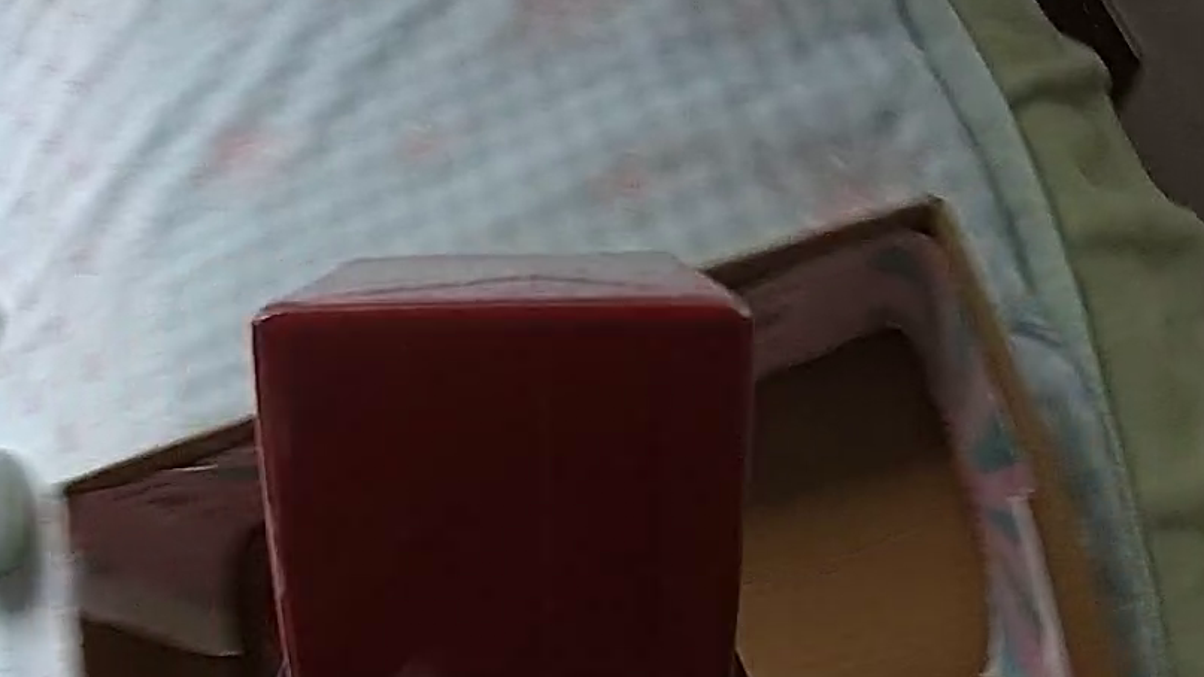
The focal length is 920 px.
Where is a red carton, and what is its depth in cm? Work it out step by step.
Location: (506, 652)
Endpoints: (286, 675), (735, 672)
Span in the image = sqrt((735 - 286)**2 + (675 - 672)**2) = 449 px
Actual span ~ 4.2 cm
Distance from the camera = focal length * actual span / span in the image = 920 * 4.2 / 449 = 8.6 cm
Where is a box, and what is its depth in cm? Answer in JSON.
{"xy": [894, 577], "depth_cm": 29.6}
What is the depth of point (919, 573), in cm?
29.2
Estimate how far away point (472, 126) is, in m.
0.391
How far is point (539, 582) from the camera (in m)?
0.078
